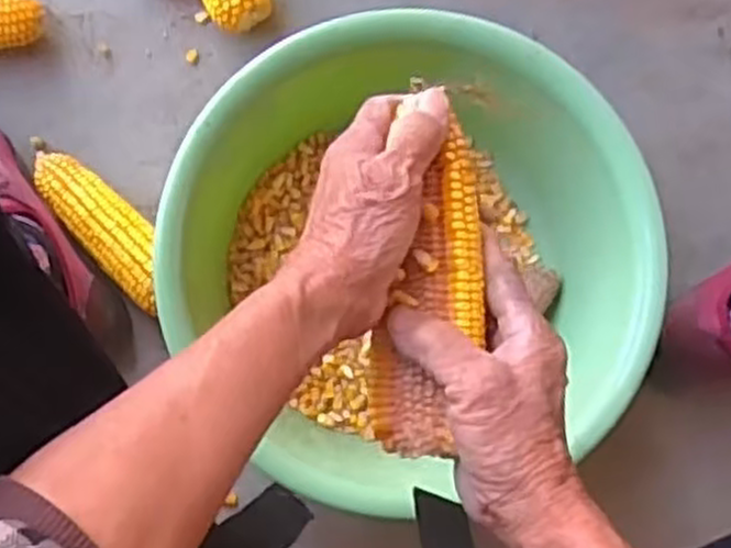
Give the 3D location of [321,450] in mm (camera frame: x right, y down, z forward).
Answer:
(-36, 143, 708)

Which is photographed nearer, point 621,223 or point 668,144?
point 621,223

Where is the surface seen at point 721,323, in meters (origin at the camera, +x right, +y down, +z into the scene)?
(0.254, 0.036, 0.669)

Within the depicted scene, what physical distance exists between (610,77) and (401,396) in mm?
448

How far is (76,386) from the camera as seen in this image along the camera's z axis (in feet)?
1.17

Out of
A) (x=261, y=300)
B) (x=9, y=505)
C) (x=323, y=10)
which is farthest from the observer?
(x=323, y=10)

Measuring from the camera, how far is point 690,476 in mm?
728

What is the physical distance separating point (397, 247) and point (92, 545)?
7.43 inches

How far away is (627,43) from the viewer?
0.78 metres

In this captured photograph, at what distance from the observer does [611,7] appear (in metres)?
0.79

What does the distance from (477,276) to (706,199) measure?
0.41 metres

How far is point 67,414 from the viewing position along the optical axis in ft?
1.14

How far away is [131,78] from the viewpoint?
74.1 cm

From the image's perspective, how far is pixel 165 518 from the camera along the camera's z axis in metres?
0.32

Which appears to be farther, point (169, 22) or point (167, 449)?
point (169, 22)

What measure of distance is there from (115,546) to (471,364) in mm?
180

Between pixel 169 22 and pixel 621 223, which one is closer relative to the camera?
pixel 621 223

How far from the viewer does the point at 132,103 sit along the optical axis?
0.74 metres

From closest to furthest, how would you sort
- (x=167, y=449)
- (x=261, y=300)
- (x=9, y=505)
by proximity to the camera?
(x=9, y=505)
(x=167, y=449)
(x=261, y=300)

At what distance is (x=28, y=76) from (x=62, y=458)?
517 millimetres

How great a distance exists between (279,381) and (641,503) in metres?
0.47

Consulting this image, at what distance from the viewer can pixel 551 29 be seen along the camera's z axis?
0.78 meters

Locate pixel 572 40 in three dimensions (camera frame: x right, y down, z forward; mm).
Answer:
(172, -198, 779)
